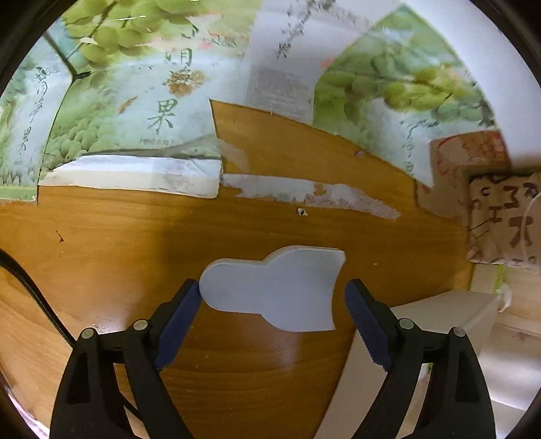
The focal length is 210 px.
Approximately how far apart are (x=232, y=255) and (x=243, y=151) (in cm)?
6.7

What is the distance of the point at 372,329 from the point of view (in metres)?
0.075

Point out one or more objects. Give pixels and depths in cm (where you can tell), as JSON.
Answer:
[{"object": "wooden table", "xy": [135, 236], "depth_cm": 11.0}, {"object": "brown paper bag", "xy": [500, 216]}]

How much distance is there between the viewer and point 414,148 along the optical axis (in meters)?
0.168

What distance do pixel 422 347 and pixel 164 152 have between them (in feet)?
0.537

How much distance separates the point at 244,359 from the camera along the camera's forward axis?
0.439 feet

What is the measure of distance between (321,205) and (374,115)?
101mm

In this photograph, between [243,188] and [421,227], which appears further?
[421,227]

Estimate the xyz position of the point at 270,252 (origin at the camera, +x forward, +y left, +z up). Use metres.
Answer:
(0.135, 0.000, -0.017)

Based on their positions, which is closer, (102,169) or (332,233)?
(102,169)

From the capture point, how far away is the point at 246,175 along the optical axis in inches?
5.03

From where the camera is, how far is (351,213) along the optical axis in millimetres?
151

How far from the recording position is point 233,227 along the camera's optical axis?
127mm

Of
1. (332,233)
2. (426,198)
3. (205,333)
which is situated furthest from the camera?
(426,198)

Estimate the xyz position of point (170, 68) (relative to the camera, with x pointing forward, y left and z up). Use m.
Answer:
(0.106, 0.074, 0.116)

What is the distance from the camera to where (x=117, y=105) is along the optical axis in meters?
0.098

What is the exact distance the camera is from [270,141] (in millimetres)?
131

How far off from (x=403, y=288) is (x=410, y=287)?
0.048 feet
